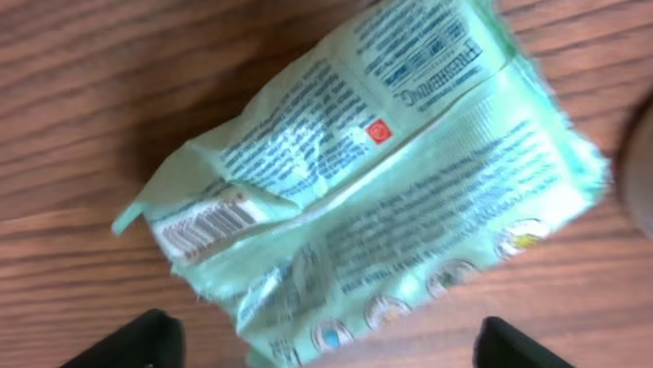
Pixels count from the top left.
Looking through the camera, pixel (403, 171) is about eleven centimetres away.
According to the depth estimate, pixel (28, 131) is thirteen centimetres from the camera.
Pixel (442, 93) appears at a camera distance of ten centimetres.
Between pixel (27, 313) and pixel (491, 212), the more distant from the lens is pixel (27, 313).
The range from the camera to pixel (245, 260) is thirteen centimetres.
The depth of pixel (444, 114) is ten centimetres.
